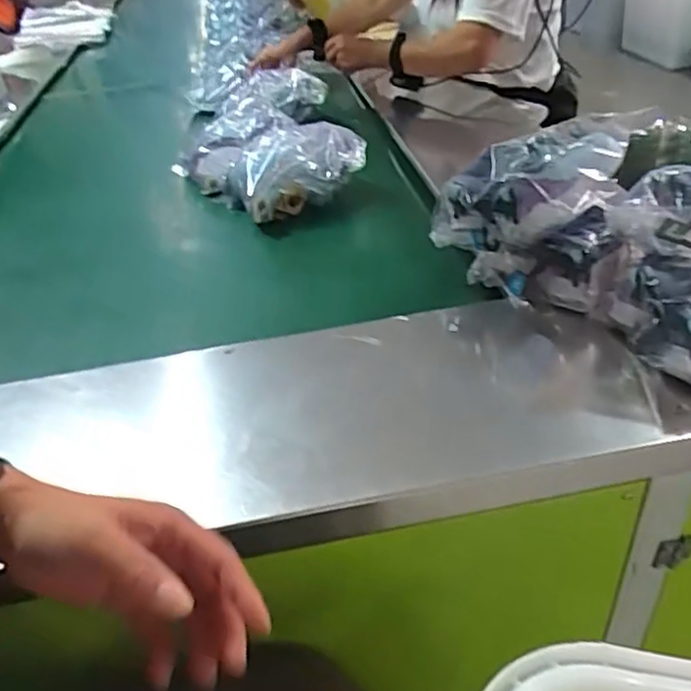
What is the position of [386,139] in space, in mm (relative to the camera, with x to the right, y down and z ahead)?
(76, -383, 1215)

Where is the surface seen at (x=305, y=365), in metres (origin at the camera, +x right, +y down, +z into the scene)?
(-0.040, 0.020, 0.658)

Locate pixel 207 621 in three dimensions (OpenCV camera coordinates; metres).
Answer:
(-0.083, 0.164, 0.390)

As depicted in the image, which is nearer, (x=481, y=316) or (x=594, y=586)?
(x=594, y=586)

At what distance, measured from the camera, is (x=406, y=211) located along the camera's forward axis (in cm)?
104.2

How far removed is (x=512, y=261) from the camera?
0.734 metres

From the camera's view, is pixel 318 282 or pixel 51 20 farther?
pixel 51 20

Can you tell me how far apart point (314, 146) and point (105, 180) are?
544 mm

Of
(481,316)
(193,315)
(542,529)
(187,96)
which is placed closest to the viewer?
(542,529)

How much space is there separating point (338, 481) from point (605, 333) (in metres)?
0.320

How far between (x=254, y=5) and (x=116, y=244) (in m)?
1.423

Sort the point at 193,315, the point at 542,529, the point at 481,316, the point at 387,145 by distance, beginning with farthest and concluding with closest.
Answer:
1. the point at 387,145
2. the point at 193,315
3. the point at 481,316
4. the point at 542,529

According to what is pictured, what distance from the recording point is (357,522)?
520 millimetres

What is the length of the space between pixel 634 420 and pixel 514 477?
119 mm

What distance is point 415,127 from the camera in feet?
4.536

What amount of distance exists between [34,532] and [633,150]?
1.404 m

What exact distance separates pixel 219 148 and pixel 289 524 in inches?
29.34

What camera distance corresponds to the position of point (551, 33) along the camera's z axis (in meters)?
1.324

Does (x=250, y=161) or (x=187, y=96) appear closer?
(x=250, y=161)

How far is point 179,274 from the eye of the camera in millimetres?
1012

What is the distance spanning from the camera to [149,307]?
39.44 inches

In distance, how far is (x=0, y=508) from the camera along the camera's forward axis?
1.234 feet

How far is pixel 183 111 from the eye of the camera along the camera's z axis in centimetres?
144.4
